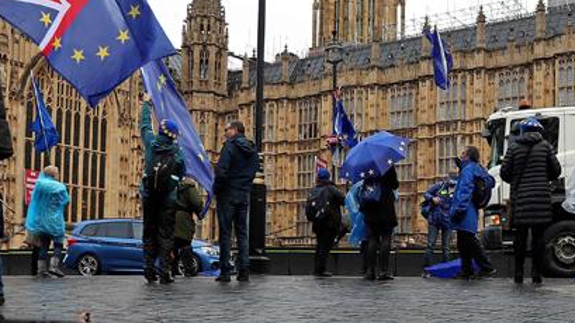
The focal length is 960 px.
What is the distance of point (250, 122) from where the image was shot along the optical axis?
50218 millimetres

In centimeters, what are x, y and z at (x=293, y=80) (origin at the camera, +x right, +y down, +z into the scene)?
(37, -448, 5377)

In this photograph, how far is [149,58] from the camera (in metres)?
8.14

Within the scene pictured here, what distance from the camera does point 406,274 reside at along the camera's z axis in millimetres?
15723

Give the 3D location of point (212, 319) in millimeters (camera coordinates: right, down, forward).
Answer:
(-369, 804, 4972)

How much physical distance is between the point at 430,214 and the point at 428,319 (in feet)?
28.9

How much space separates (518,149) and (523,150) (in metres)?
0.06

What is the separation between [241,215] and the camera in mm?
9498

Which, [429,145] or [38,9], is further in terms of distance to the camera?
[429,145]

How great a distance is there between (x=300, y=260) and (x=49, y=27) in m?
12.0

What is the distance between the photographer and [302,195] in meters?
51.2

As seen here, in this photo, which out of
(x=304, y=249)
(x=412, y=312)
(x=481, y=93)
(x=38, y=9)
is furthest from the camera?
(x=481, y=93)

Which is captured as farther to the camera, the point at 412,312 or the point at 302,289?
the point at 302,289

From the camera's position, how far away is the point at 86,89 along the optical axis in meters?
7.72

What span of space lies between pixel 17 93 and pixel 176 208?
38909 millimetres

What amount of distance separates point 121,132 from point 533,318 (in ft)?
155

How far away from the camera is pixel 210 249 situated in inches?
752

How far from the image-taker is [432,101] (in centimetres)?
4628

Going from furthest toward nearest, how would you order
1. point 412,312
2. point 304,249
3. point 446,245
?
point 304,249 > point 446,245 > point 412,312

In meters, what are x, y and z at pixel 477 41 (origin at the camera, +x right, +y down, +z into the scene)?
(9.08, -5.78, 45.31)

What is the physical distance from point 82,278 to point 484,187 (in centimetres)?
445

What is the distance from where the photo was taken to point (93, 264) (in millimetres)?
18216

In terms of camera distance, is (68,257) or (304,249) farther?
(304,249)
